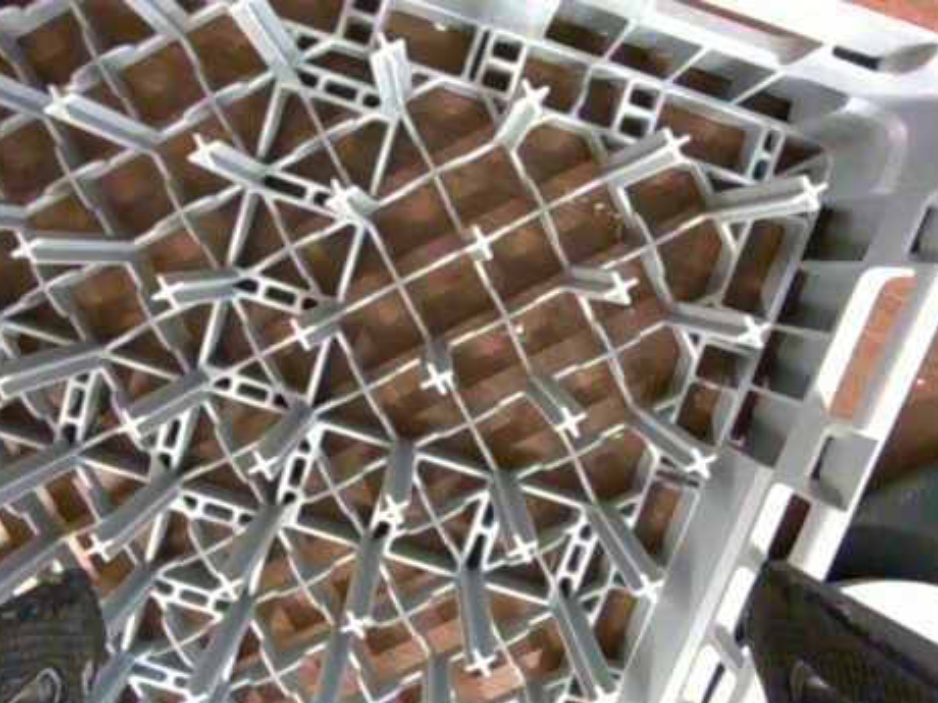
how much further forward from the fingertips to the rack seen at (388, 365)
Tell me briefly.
Roughly 22.9 centimetres.
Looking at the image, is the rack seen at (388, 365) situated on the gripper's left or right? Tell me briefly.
From what I can see, left.
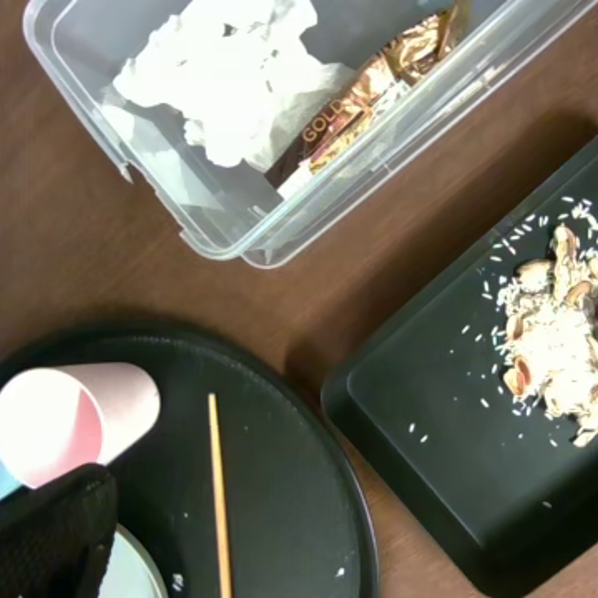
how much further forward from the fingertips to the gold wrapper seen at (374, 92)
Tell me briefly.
Roughly 28.8 centimetres.
